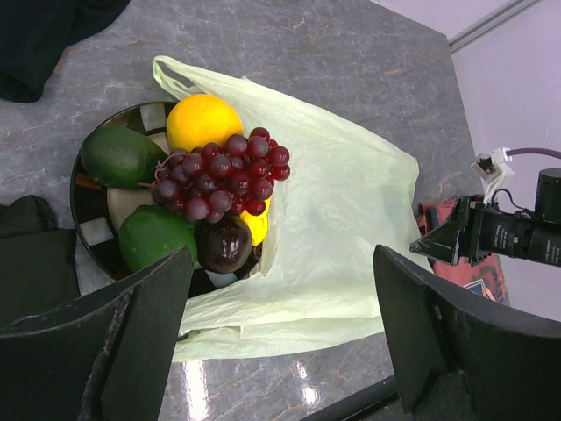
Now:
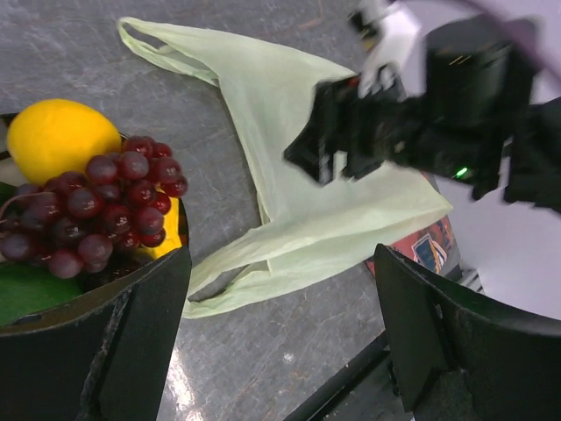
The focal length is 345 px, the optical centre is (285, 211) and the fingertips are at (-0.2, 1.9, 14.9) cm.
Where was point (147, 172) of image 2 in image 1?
[266, 154]
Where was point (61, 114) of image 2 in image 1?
[212, 104]
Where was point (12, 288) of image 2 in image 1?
[155, 220]
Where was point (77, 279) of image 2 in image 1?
[196, 226]
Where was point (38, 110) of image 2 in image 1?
[196, 98]
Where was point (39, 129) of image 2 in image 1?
[196, 111]
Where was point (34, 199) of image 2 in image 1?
[188, 157]
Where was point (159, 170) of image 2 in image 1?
[275, 154]
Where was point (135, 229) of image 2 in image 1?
[249, 194]
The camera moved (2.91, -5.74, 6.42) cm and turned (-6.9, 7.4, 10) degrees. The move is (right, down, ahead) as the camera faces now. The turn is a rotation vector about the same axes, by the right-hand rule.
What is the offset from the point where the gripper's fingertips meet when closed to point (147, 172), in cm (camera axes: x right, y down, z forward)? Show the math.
In image 1: (266, 154)
Lens distortion: small
With the camera's turn undone = (266, 154) rotated by (6.9, -7.4, -10) degrees = (206, 117)
Shift in x = 206 - 147 = 59 px
Pixels from centre = 206 - 285 = -79 px
Depth = (focal length * move right - pixels from centre * move ahead) / shift = (345 * 2.91 - (-79) * 6.42) / 59 = (1003.95 - (-507.18)) / 59 = 1511.13 / 59 = 25.6 cm
Right of the camera = (x - centre x) * depth / focal length = (147 - 285) * 25.6 / 345 = -10.2 cm
Down from the camera = (y - centre y) * depth / focal length = (172 - 211) * 25.6 / 345 = -2.9 cm
From the fingertips = (right, down, depth) - fingertips = (-10.2, -2.9, 25.6) - (-0.2, 1.9, 14.9) = (-10.0, -4.8, 10.7) cm
Is that point where the fingertips would close? no
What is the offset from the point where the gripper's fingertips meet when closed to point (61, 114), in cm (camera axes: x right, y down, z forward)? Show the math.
In image 1: (212, 104)
Lens distortion: small
With the camera's turn undone = (212, 104) rotated by (6.9, -7.4, -10) degrees = (136, 71)
Shift in x = 136 - 61 = 75 px
Pixels from centre = 136 - 285 = -149 px
Depth = (focal length * move right - pixels from centre * move ahead) / shift = (345 * 2.91 - (-149) * 6.42) / 75 = (1003.95 - (-956.58)) / 75 = 1960.53 / 75 = 26.1 cm
Right of the camera: about -17.2 cm
Down from the camera: about -7.5 cm
From the fingertips = (right, down, depth) - fingertips = (-17.2, -7.5, 26.1) - (-0.2, 1.9, 14.9) = (-17.0, -9.4, 11.2) cm
Is that point where the fingertips would close? no
